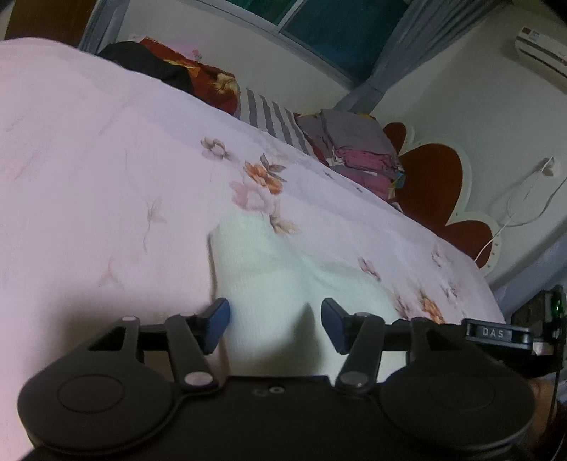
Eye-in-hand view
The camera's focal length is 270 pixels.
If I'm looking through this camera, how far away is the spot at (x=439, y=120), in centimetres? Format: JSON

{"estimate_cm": 155.0}

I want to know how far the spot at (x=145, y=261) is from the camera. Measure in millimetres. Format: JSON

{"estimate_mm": 159}

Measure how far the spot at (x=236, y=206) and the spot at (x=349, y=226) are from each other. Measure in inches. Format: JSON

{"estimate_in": 7.9}

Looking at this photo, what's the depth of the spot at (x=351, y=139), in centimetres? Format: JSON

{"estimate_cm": 146.8}

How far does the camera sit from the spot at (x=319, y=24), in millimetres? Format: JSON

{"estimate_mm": 1335}

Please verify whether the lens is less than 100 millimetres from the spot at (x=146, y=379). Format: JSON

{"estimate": true}

